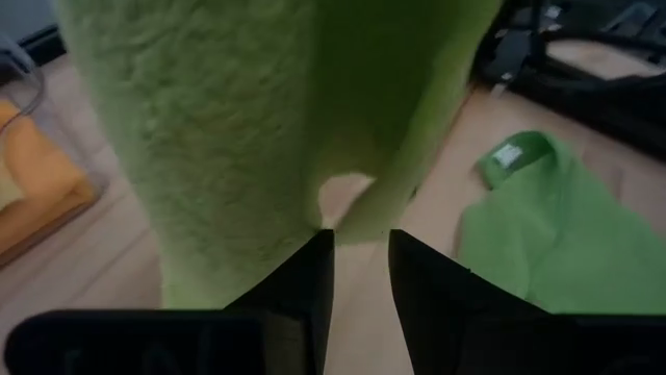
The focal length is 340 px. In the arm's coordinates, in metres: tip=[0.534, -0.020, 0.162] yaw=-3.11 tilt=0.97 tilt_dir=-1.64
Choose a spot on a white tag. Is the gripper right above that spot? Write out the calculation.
White tag: at (510, 152)
Spot straight below the gripper: (319, 346)
Offset right in the image: about 0.184 m
Offset up in the image: about 0.178 m
Image right, in the arm's axes = (cos(yaw), sin(yaw)) = (cos(-3.11), sin(-3.11)) = (-1.000, -0.032)
Image up, in the arm's axes = (-sin(yaw), cos(yaw)) = (0.032, -1.000)
Move = offset right * image right + offset up * image up = 0.184 * (-1.000, -0.032) + 0.178 * (0.032, -1.000) = (-0.178, -0.184) m
Goal = tip + move = (0.534, -0.020) + (-0.178, -0.184) = (0.356, -0.204) m
Length of the move = sqrt((-0.178)^2 + (-0.184)^2) = 0.256 m
Lined up (within 0.02 m)? 0.256 >= 0.02, so no
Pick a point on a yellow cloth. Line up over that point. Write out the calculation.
Yellow cloth: at (52, 181)
Spot straight below the gripper: (319, 346)
Offset right in the image: about -0.207 m
Offset up in the image: about 0.102 m
Image right, in the arm's axes = (cos(yaw), sin(yaw)) = (cos(-3.11), sin(-3.11)) = (-1.000, -0.032)
Image up, in the arm's axes = (-sin(yaw), cos(yaw)) = (0.032, -1.000)
Move = offset right * image right + offset up * image up = -0.207 * (-1.000, -0.032) + 0.102 * (0.032, -1.000) = (0.210, -0.095) m
Goal = tip + move = (0.534, -0.020) + (0.210, -0.095) = (0.744, -0.115) m
Length of the move = sqrt(0.210^2 + (-0.095)^2) = 0.230 m
Lined up before moving (within 0.02 m)? 0.230 >= 0.02, so no
